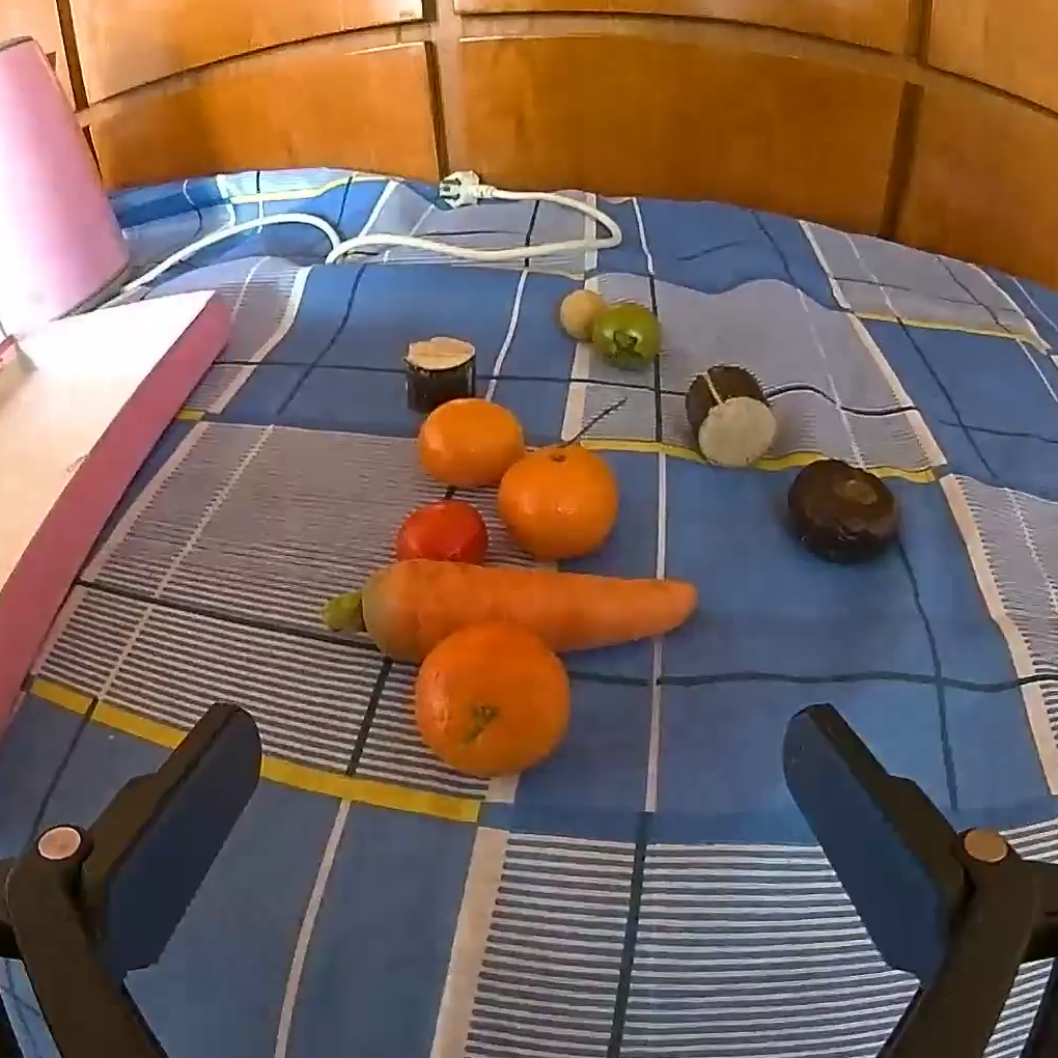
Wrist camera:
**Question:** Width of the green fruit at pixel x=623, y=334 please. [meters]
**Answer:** 0.032 meters wide.

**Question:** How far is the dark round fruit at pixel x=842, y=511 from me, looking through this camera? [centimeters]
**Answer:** The dark round fruit at pixel x=842, y=511 sits about 20.1 centimeters away.

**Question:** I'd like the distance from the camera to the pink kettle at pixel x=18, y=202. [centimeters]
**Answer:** The camera is 30.2 centimeters from the pink kettle at pixel x=18, y=202.

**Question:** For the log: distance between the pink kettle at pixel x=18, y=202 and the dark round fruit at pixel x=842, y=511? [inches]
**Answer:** roughly 20.6 inches

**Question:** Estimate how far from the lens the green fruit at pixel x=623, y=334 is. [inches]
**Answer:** Around 11.2 inches.

